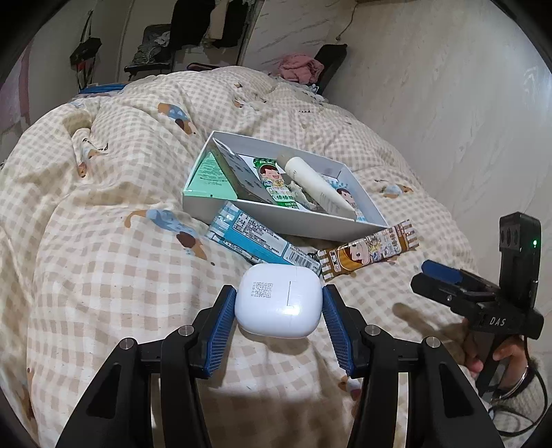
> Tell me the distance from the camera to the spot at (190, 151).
Approximately 11.1 inches.
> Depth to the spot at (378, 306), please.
Approximately 7.8 inches.
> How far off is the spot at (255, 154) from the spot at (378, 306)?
Approximately 12.7 inches.
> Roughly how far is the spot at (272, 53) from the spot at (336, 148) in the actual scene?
Approximately 72.7 inches.
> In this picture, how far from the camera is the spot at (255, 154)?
Approximately 14.7 inches.
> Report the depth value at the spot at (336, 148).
Approximately 16.3 inches.
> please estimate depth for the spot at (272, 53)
Approximately 56.7 inches.
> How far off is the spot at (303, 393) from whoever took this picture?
Approximately 4.0 inches.
